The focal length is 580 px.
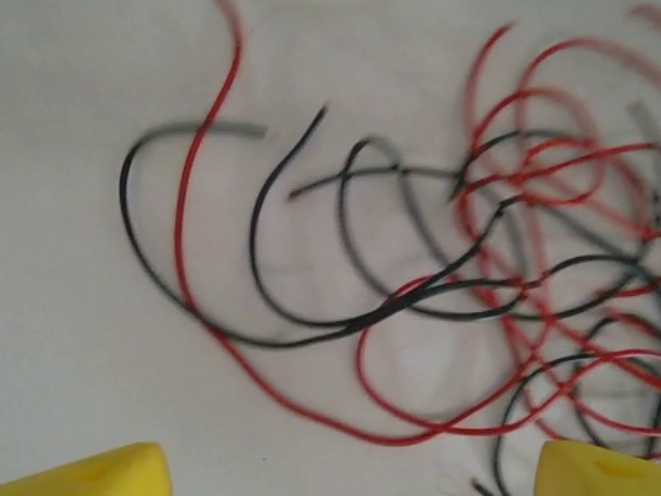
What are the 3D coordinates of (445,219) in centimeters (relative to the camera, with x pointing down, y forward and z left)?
(-1.3, 27.2, -5.5)

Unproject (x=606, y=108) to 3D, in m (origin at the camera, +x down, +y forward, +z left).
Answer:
(-0.071, 0.290, -0.141)

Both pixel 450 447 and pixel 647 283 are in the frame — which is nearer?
pixel 450 447

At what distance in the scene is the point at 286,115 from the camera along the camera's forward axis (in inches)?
10.46

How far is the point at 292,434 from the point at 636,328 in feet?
0.58

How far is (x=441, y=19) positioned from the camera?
28.1 centimetres

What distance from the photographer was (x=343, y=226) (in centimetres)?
26.5

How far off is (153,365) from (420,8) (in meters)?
0.21

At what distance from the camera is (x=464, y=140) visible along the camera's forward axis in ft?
0.91

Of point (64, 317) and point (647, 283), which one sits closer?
point (64, 317)

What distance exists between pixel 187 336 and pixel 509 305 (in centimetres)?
14.9

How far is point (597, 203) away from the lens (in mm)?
284

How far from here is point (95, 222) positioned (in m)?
0.25

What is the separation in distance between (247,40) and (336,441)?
0.614 feet

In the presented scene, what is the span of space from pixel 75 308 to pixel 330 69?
15.6 cm

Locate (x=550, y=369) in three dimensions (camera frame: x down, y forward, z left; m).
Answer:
(0.058, 0.269, -0.105)

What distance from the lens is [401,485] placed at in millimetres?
258

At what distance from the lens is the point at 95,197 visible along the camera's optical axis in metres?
0.25

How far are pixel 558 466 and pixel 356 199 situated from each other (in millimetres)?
193

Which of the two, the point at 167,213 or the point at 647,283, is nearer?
the point at 167,213

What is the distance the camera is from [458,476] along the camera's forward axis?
26.2 cm
